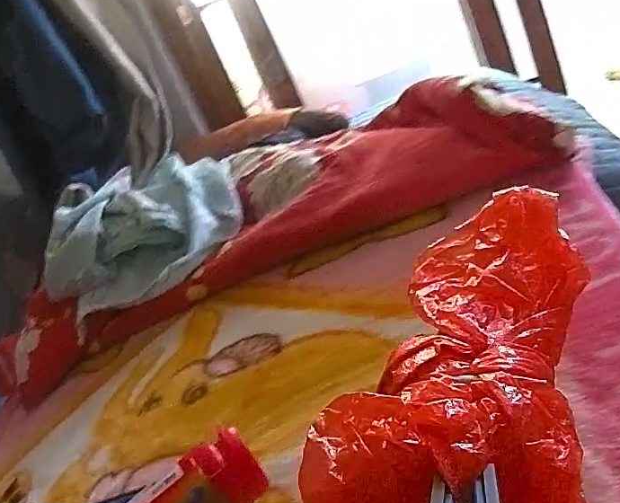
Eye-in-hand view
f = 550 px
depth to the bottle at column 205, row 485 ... 171 millimetres.
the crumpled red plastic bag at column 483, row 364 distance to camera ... 138 millimetres.
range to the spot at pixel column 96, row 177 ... 1270 millimetres.
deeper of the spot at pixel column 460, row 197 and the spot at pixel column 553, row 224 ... The spot at pixel column 460, row 197.
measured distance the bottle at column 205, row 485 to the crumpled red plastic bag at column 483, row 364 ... 100 millimetres.
